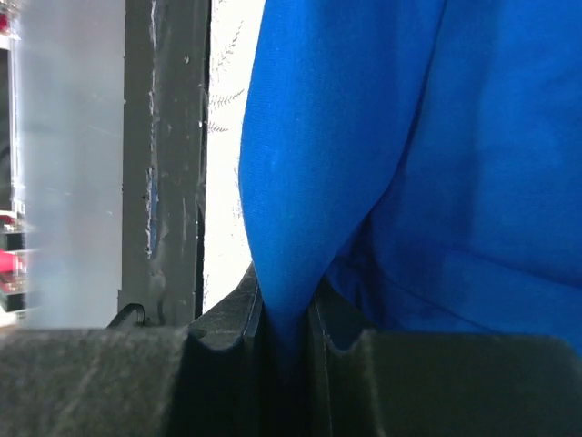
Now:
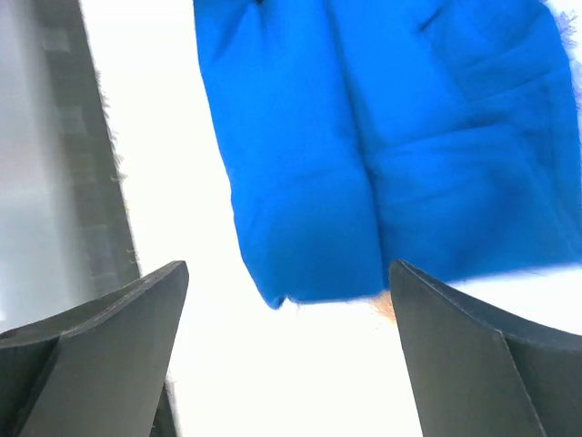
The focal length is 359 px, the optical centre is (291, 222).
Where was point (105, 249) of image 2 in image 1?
[165, 207]
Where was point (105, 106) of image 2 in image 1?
[212, 22]
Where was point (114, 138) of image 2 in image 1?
[211, 72]
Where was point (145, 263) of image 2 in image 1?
[209, 250]
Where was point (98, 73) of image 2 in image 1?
out of view
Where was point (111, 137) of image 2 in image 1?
[208, 68]
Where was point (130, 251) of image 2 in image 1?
[194, 226]
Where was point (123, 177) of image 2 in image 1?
[210, 129]
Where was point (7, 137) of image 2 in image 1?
[88, 24]
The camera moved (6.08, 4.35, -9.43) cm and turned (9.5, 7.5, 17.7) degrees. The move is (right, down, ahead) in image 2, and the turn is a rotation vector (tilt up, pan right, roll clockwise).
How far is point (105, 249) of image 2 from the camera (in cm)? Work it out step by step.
Same point in image 1: (165, 207)
Lens distortion: small
Corrected for the turn = (165, 207) rotated by (-9.5, -7.5, -17.7) degrees = (118, 317)
Shift in y = 317 − 249 = 68 px
Pixels from centre = 317 − 222 = 95 px
Depth = (focal length × move down − pixels from centre × move ahead) ÷ shift = (359 × 4.35 − 95 × (-9.43)) ÷ 68 = (1561.65 − (-895.85)) ÷ 68 = 2457.5 ÷ 68 = 36.1 cm
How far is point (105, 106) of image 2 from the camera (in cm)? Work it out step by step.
Same point in image 1: (212, 22)
Lens distortion: small
Corrected for the turn = (212, 22) rotated by (-9.5, -7.5, -17.7) degrees = (121, 125)
Shift in y = 125 − 106 = 19 px
Pixels from centre = 125 − 222 = -97 px
Depth = (focal length × move down − pixels from centre × move ahead) ÷ shift = (359 × 4.35 − (-97) × (-9.43)) ÷ 19 = (1561.65 − 914.71) ÷ 19 = 646.94 ÷ 19 = 34.0 cm
